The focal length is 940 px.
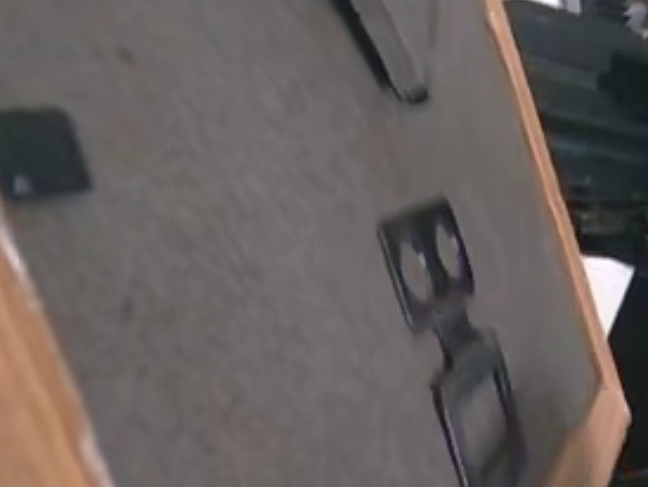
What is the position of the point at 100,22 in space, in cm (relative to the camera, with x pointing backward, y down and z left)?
(-7.3, -1.7, 1.7)

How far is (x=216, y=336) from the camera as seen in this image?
0.073 m

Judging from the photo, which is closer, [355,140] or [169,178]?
[169,178]

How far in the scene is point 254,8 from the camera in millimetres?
91

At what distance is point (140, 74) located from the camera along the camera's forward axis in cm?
7.4

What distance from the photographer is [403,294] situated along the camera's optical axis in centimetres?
10.1

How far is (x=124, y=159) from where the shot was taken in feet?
0.226

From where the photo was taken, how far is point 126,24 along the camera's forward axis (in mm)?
75

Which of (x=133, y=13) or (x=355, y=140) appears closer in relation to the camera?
(x=133, y=13)

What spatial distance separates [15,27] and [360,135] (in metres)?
0.043

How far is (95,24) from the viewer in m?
0.073

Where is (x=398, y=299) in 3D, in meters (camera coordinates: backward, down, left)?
(-0.100, 0.006, -0.008)

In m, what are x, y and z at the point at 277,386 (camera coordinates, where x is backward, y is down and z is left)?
(-0.077, 0.012, 0.004)

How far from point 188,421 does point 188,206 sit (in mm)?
17

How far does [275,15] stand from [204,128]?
0.069ft

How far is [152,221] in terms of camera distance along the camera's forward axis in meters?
0.070

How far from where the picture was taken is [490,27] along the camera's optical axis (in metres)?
0.149

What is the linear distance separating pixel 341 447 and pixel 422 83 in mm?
52

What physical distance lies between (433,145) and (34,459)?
0.081 metres
